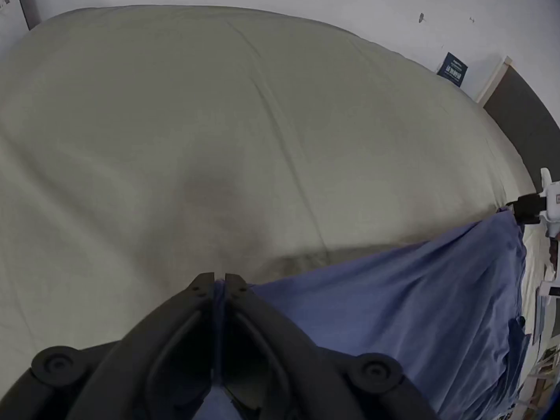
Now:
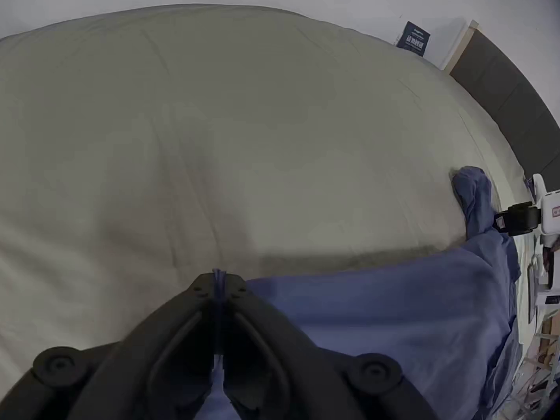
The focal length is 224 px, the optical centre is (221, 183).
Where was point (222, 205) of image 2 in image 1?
[308, 138]
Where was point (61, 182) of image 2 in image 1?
[183, 104]
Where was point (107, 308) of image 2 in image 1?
[224, 185]
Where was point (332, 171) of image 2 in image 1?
[379, 138]
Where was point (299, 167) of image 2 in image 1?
[357, 130]
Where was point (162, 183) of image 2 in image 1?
[266, 117]
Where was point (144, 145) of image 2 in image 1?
[250, 94]
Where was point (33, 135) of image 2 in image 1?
[148, 74]
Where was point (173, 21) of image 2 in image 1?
[253, 22]
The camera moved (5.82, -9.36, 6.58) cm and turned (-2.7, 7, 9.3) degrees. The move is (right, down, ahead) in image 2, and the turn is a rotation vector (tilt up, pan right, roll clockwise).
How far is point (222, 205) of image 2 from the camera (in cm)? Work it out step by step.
In image 1: (308, 138)
Lens distortion: too large to triangulate
Depth ~ 17.9 cm
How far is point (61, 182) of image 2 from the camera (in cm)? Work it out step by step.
In image 1: (183, 104)
Lens distortion: too large to triangulate
Depth ~ 17.5 cm
